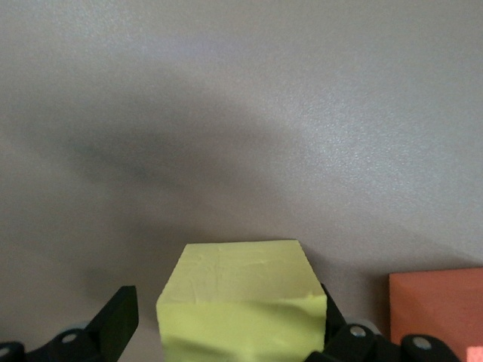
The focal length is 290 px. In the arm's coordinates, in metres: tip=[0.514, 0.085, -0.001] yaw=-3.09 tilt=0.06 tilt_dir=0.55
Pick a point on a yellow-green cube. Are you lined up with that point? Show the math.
Yellow-green cube: pixel (238, 280)
Spot straight below the gripper: (223, 288)
Error right in the image ~ 0.010 m
Error up in the image ~ 0.025 m
Image right, in the arm's axes = (cos(yaw), sin(yaw)) = (cos(-3.09), sin(-3.09)) = (-0.999, -0.052)
Image up, in the arm's axes = (-sin(yaw), cos(yaw)) = (0.052, -0.999)
Move = error right * image right + error up * image up = 0.010 * (-0.999, -0.052) + 0.025 * (0.052, -0.999) = (-0.009, -0.025) m
New position = tip + move = (0.514, 0.085) + (-0.009, -0.025) = (0.505, 0.060) m
Distance to move = sqrt((-0.009)**2 + (-0.025)**2) = 0.027 m
Lined up (within 0.02 m)? 0.027 >= 0.02, so no
